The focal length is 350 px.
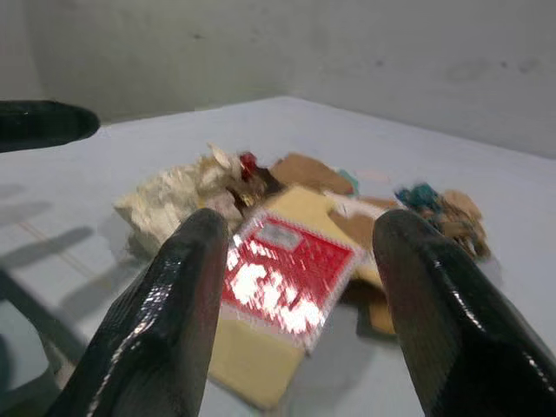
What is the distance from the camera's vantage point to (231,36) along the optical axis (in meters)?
0.973

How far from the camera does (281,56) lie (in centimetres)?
92.6

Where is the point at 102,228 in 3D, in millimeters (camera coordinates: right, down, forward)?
(-158, 22, 314)

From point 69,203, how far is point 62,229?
49mm

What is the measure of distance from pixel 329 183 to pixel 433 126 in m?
0.635

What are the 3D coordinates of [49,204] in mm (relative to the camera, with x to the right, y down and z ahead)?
(-223, 1, 339)

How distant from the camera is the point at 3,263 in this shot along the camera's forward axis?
0.260 m

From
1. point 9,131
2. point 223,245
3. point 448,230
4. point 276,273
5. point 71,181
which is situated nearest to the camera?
point 223,245

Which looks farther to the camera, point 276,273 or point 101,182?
point 101,182

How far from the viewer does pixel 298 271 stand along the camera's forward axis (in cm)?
23.0

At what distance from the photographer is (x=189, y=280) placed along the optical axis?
0.066 m

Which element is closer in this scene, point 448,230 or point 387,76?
point 448,230

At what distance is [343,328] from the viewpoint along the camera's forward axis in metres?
0.236

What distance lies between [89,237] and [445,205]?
0.321m

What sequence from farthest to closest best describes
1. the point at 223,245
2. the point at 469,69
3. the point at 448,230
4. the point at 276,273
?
the point at 469,69 → the point at 448,230 → the point at 276,273 → the point at 223,245

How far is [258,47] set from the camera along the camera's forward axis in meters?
0.945

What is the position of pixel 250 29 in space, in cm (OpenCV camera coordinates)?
(-7.1, -47.2, 94.1)

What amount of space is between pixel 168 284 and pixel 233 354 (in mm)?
153

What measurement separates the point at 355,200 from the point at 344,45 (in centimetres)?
67.3

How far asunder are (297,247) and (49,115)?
0.171m

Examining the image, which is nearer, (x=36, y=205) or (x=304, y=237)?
(x=304, y=237)

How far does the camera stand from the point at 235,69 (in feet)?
3.274

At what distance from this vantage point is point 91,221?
0.321m
